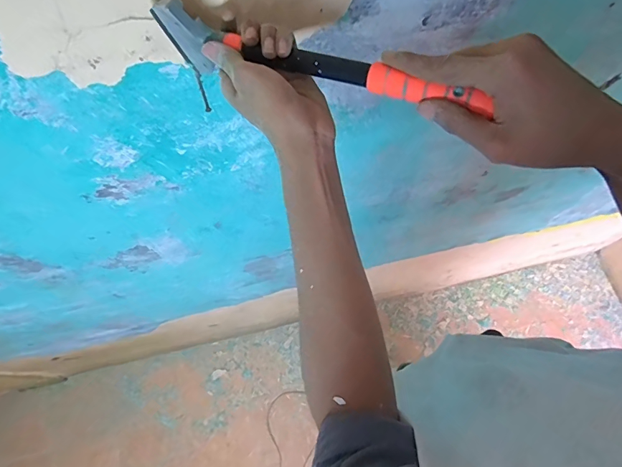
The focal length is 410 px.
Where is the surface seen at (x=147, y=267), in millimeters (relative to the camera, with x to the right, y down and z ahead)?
(-376, 78, 949)

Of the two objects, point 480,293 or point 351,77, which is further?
point 480,293

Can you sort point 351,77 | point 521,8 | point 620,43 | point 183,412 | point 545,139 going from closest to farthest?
point 545,139 → point 351,77 → point 521,8 → point 620,43 → point 183,412

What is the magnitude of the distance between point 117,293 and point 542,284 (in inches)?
78.73

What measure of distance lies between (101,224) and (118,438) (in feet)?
5.23

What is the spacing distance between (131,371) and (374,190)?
5.430 feet

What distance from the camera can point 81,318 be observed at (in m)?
1.18

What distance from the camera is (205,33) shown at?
362mm

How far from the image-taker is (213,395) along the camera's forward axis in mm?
1908

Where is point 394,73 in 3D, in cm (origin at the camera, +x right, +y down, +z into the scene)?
(6.6, -12.4, 31.2)

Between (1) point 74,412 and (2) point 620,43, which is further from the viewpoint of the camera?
(1) point 74,412

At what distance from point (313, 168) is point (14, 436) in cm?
231.0

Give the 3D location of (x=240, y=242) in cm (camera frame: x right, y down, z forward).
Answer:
(-16.0, 2.1, 93.7)

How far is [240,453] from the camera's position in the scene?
183.2cm

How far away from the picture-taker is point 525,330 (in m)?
2.03

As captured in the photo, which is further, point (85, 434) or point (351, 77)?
point (85, 434)

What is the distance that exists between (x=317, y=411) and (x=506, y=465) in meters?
0.15

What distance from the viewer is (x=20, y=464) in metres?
1.89

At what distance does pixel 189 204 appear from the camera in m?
0.72

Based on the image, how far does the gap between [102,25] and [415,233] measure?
972 millimetres

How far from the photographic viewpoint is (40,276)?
85.4 centimetres

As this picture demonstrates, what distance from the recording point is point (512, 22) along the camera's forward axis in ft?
1.59

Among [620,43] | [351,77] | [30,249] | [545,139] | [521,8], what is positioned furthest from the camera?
[30,249]
